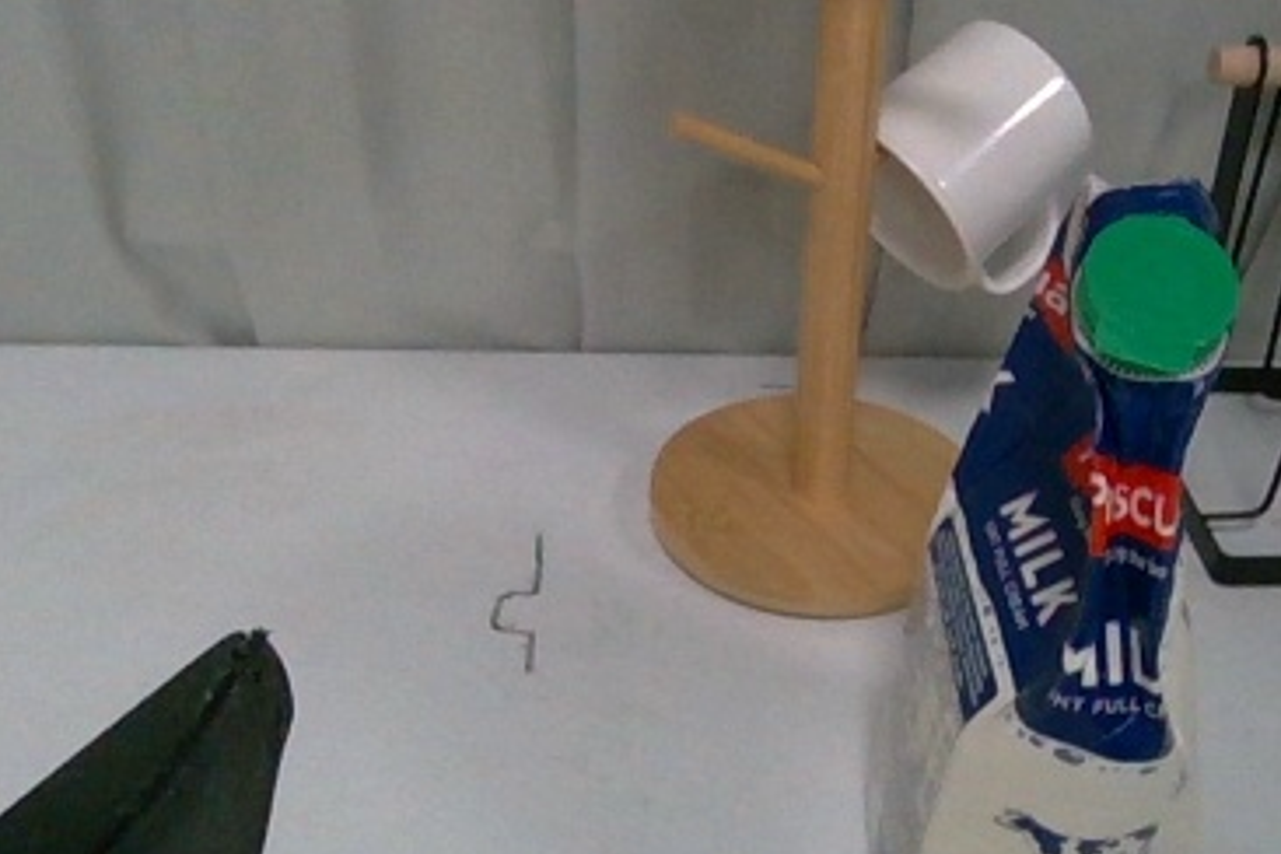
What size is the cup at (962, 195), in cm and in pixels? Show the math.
Physical size ≈ 9.0 cm
Edges: (935, 285), (1014, 31)
Size in the image = √((1014 − 935)² + (285 − 31)²) = 266 px
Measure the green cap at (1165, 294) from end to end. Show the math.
Physical size ≈ 2.9 cm
Edges: (1079, 294), (1237, 294)
Size in the image = 1237 − 1079 = 158 px
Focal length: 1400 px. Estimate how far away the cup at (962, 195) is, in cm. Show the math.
Depth = focal length × physical size / size in the image = 1400 × 9.0 / 266 = 47.4 cm
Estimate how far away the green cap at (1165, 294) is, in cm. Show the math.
Depth = focal length × physical size / size in the image = 1400 × 2.9 / 158 = 25.7 cm
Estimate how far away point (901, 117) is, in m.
0.458
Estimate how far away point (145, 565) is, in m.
0.503
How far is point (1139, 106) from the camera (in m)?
0.538
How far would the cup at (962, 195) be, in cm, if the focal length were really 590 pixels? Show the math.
Depth = focal length × physical size / size in the image = 590 × 9.0 / 266 = 20.0 cm
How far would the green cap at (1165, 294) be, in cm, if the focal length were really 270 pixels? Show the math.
Depth = focal length × physical size / size in the image = 270 × 2.9 / 158 = 5.0 cm
